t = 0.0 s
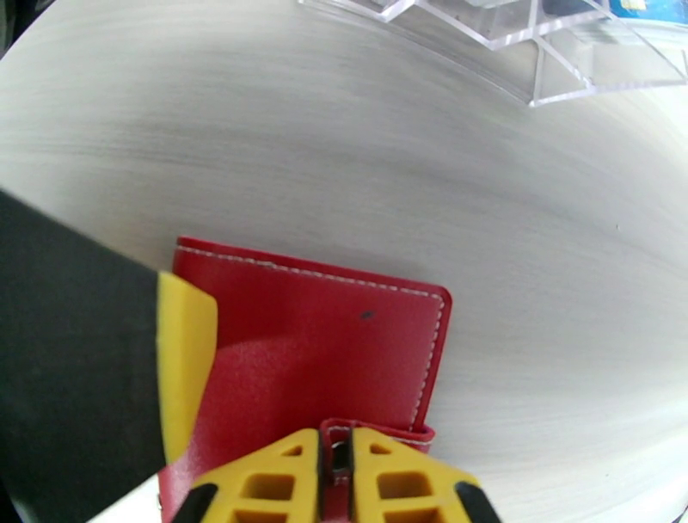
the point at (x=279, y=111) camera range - 10.0 cm
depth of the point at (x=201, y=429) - 8.8 cm
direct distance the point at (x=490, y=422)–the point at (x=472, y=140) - 9.6 cm
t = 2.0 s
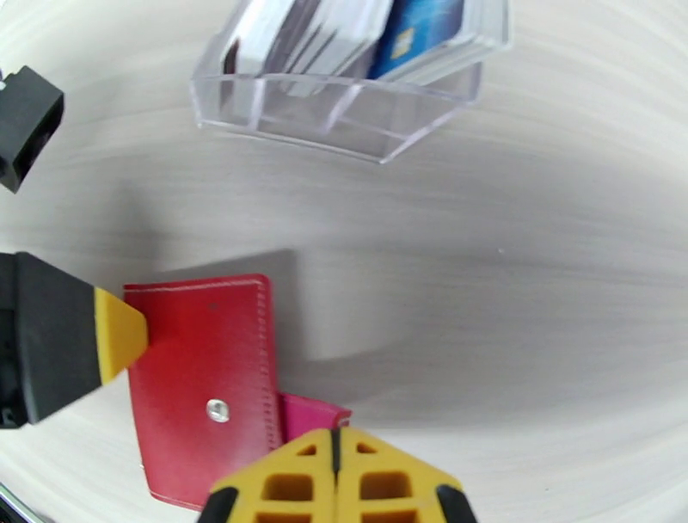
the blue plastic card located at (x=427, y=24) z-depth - 8.1 cm
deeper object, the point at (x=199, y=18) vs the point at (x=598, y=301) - The point at (x=199, y=18)
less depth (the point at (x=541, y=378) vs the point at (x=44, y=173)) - The point at (x=541, y=378)
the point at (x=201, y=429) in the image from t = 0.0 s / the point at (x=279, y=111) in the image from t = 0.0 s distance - 9.5 cm
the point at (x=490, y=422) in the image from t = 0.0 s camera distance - 11.0 cm
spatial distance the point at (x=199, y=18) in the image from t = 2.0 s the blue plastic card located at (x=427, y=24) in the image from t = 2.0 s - 16.2 cm
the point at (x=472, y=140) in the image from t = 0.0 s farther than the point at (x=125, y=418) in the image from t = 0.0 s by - 6.2 cm
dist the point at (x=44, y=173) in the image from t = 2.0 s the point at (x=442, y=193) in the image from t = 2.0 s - 24.1 cm
